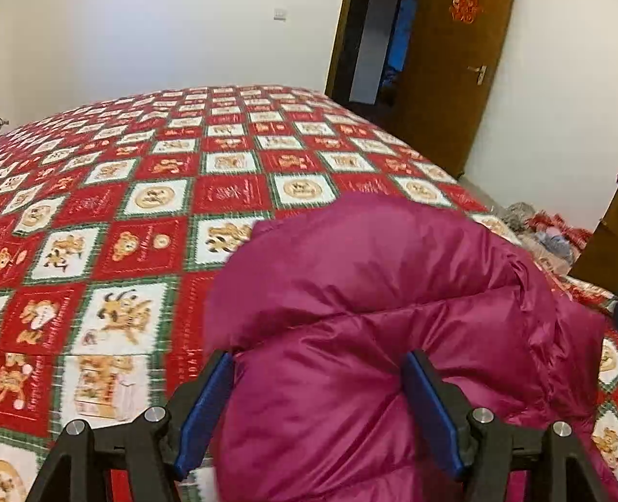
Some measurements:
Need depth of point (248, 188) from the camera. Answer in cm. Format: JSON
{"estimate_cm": 38.9}
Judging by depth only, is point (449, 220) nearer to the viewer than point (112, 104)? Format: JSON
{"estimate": true}
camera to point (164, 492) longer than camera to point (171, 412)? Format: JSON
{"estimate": false}
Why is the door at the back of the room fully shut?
It isn't shut; it's open.
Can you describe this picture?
A two-jawed gripper is at a puffy magenta garment on a bed with a red and white checked cover, in a white-walled room with a brown door.
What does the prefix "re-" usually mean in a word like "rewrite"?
It usually means "again", so to rewrite is to write again.
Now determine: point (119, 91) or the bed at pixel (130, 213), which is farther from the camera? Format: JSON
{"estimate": "point (119, 91)"}
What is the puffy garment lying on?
A bed with a patterned cover
